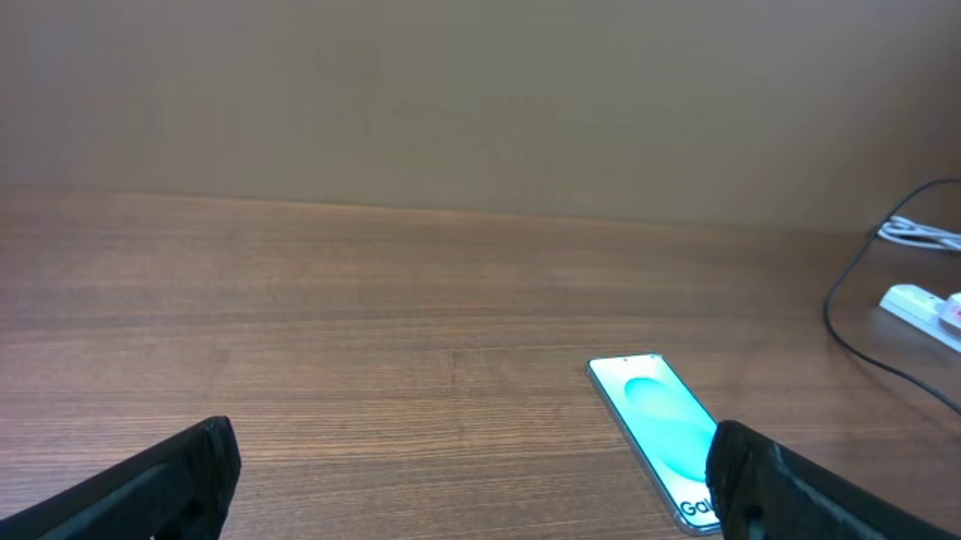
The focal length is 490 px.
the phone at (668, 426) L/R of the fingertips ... right
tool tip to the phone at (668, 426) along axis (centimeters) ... 18.4
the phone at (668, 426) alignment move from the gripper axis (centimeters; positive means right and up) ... 13.1, -17.2
